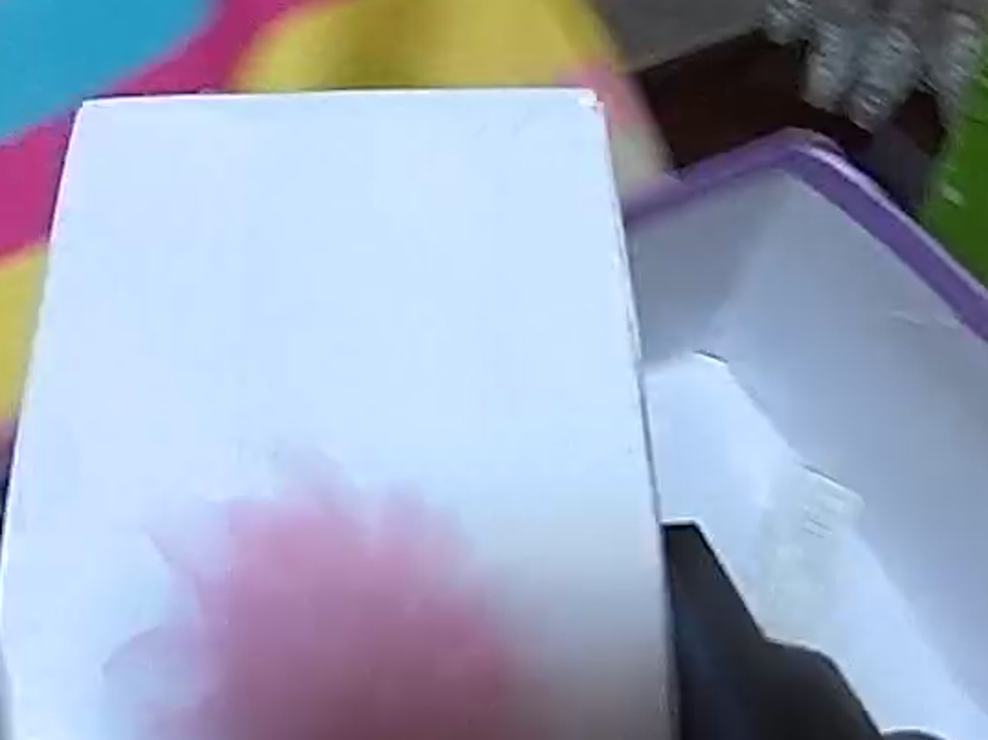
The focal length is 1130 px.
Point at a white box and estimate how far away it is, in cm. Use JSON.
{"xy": [333, 566], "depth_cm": 9.9}
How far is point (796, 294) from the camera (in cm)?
34.8
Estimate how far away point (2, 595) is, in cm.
9.7
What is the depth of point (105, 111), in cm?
12.6
